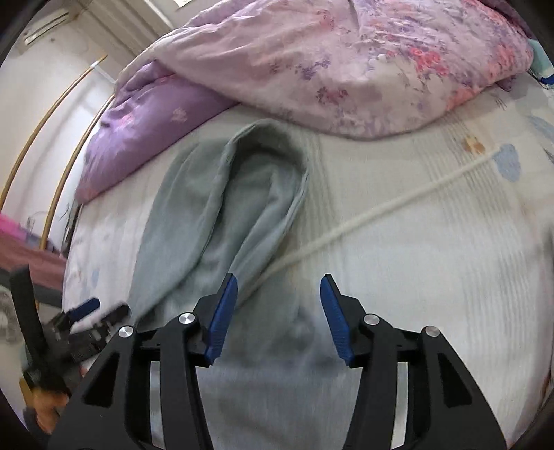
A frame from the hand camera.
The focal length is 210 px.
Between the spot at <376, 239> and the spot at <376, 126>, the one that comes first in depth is the spot at <376, 239>.
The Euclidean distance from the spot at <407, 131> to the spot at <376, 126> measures 1.7 inches.
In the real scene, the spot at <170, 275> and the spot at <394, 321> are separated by 10.1 inches, point to point.
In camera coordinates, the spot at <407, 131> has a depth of 8.3 inches.
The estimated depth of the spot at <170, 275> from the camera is 9.6 inches.
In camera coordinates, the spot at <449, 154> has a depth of 7.0 inches.
